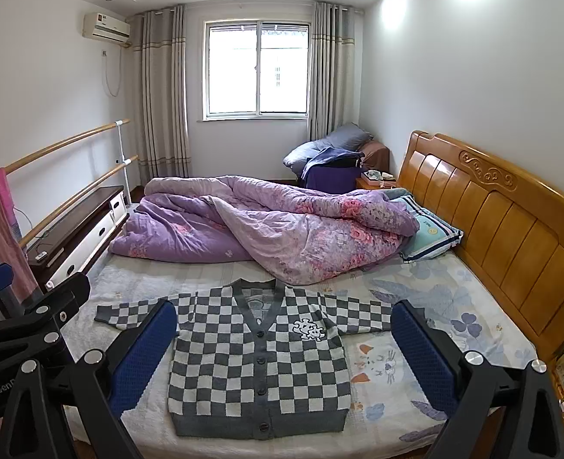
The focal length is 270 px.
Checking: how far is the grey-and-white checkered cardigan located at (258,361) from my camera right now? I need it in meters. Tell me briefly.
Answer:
Close to 0.75 m.
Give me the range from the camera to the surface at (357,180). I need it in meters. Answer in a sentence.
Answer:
The depth is 2.37 m.
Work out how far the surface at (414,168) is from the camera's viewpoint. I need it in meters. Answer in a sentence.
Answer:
The camera is 1.75 m from the surface at (414,168).
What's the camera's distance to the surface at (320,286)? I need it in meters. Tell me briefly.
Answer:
Close to 1.10 m.
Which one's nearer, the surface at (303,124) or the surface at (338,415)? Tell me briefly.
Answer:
Closer: the surface at (338,415)
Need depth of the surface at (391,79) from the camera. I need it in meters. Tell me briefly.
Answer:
2.15 m or so.
